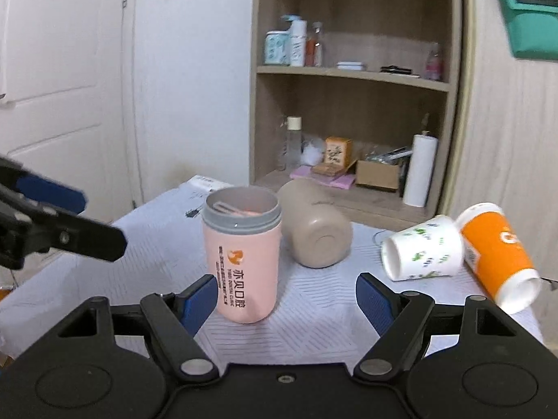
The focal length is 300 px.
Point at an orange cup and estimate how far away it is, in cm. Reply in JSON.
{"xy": [495, 255], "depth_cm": 28.4}
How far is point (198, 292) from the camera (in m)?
0.11
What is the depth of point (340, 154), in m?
0.88
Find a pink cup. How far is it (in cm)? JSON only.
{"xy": [240, 216], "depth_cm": 20.8}
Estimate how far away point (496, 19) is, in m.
0.38
